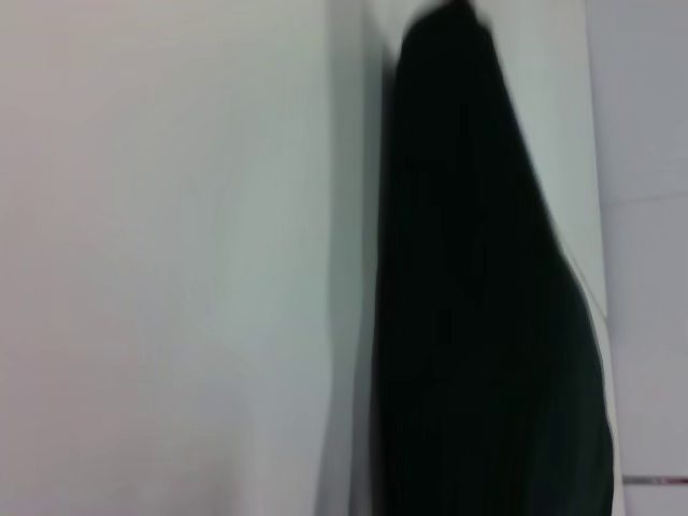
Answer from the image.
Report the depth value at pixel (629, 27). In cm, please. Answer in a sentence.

Pixel (629, 27) is at a depth of 105.2 centimetres.

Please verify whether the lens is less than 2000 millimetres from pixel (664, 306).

yes

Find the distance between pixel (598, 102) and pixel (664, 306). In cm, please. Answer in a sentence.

The distance from pixel (598, 102) to pixel (664, 306) is 35.3 centimetres.

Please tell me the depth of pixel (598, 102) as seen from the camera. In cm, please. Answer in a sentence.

Pixel (598, 102) sits 104.0 centimetres from the camera.

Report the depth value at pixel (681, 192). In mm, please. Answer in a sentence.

Along the camera's viewing axis, pixel (681, 192) is 915 millimetres out.

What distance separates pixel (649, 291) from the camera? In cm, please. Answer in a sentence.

Relative to the camera, pixel (649, 291) sits at a depth of 89.1 centimetres.

